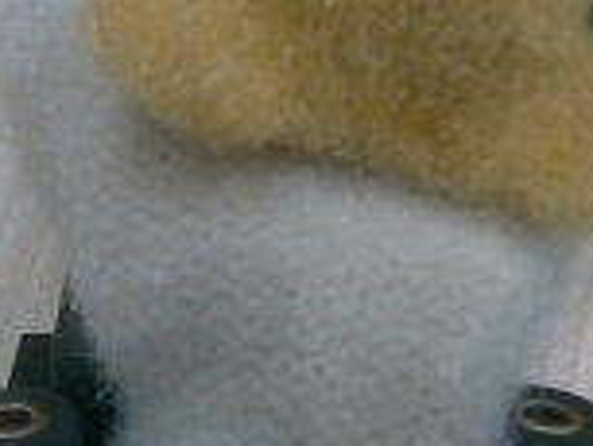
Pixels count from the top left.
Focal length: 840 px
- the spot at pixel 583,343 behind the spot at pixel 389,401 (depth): 5.7cm
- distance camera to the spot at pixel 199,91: 6.4cm
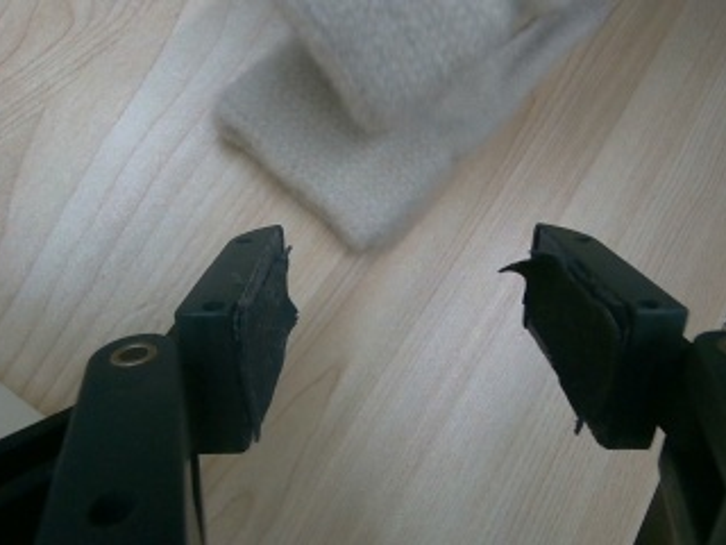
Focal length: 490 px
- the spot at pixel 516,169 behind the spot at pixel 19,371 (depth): 4.8cm
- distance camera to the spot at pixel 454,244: 18.8cm
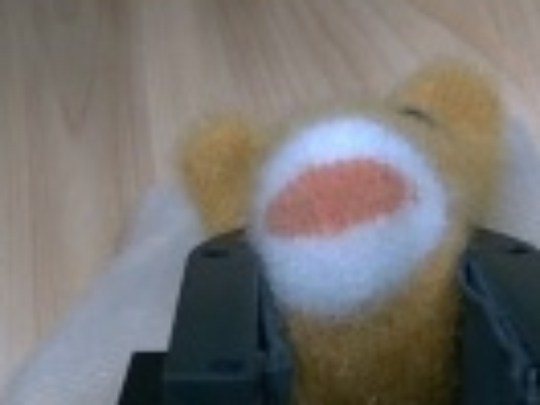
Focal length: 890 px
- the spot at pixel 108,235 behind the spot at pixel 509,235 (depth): 15.1cm
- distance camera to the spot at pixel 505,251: 8.5cm
